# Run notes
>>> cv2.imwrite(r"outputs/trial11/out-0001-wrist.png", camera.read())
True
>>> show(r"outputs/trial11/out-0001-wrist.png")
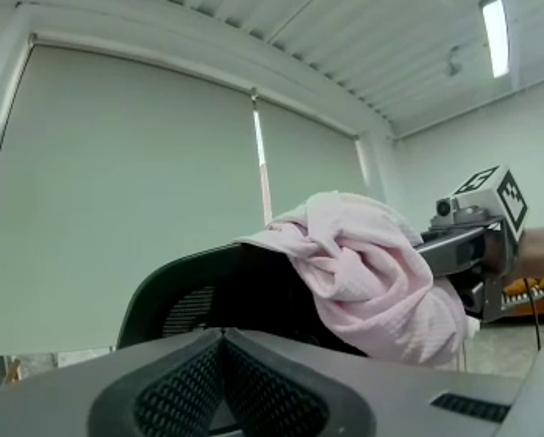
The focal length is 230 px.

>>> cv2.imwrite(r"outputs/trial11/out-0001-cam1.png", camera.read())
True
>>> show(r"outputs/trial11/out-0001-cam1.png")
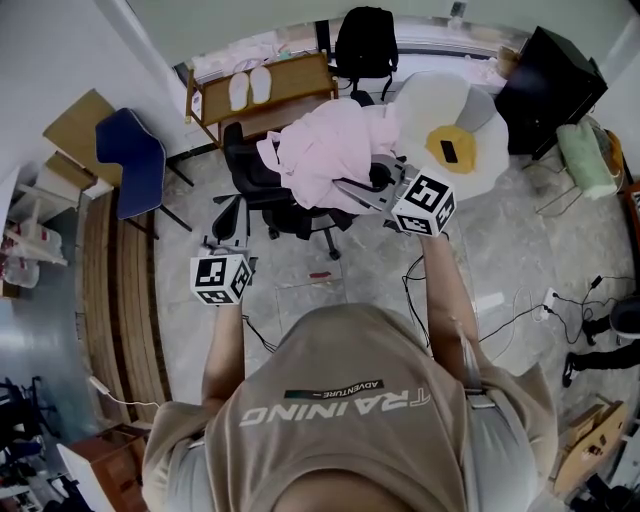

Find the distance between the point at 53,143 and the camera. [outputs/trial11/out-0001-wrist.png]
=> ~0.90 meters.
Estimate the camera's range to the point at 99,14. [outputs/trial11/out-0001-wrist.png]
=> ~0.95 meters.
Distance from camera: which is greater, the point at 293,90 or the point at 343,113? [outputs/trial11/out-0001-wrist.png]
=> The point at 343,113.
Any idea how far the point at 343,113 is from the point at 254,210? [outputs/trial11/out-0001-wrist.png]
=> ~1.78 meters.
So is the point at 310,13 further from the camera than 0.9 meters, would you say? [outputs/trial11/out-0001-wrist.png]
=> Yep.
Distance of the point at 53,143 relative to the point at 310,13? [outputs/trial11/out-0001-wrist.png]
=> ~2.10 meters.
